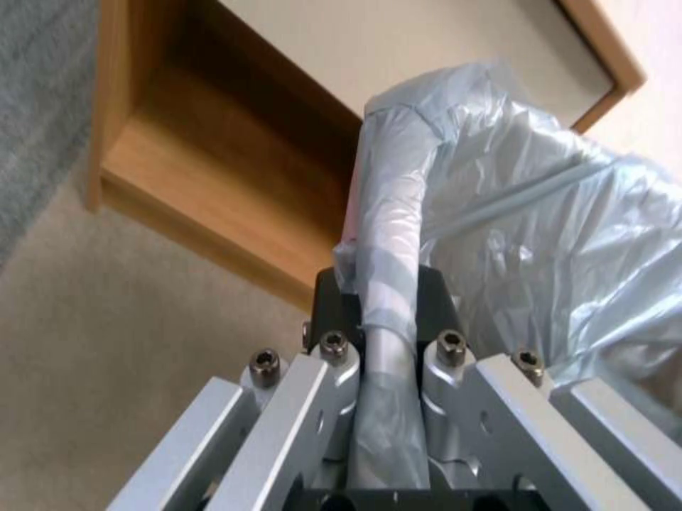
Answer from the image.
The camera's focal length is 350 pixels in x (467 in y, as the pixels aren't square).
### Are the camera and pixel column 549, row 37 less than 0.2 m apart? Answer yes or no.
No

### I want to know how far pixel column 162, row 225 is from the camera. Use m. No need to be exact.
About 0.44 m

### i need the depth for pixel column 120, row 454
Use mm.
About 341 mm

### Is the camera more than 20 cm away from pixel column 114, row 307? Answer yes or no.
Yes

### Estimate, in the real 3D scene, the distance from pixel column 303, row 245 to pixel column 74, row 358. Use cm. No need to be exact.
About 28 cm

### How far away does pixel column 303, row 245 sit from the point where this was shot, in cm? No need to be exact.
About 51 cm

